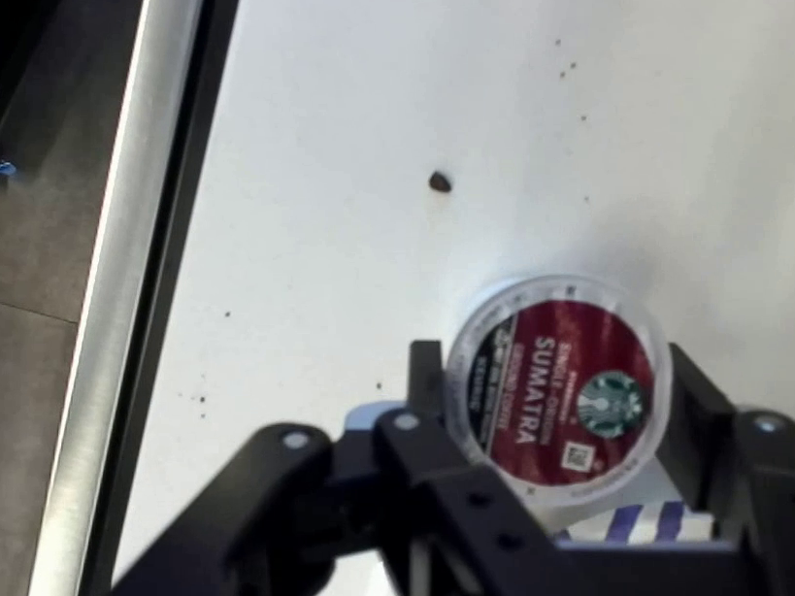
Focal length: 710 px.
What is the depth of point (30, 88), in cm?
99.9
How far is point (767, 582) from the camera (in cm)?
8.1
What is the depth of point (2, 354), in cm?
108.2
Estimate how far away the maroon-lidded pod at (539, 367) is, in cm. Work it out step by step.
True size: about 5.0 cm
Endpoints: (475, 310), (646, 463)
Size in pixels = sqrt((646 - 475)^2 + (463 - 310)^2) = 229 px
Depth = focal length * true size / size in pixels = 710 * 5.0 / 229 = 15.5 cm
